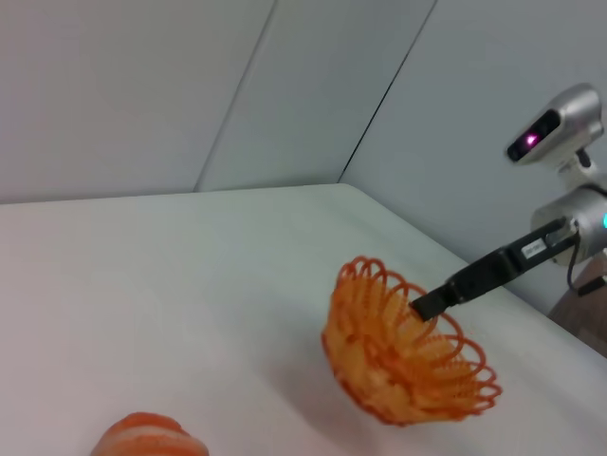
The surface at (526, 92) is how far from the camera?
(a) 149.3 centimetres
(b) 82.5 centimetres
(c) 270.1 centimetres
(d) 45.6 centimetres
b
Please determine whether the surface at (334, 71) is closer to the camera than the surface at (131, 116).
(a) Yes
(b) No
b
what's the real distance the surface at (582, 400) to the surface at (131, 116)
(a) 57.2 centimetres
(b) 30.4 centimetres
a
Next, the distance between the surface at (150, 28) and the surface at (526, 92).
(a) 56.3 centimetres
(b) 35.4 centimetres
a
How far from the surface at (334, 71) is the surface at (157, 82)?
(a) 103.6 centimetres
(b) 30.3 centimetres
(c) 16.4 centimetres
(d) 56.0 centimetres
b
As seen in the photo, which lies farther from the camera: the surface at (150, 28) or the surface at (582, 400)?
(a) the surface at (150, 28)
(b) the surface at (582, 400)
b
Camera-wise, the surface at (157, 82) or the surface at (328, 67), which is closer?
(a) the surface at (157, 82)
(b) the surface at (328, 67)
a
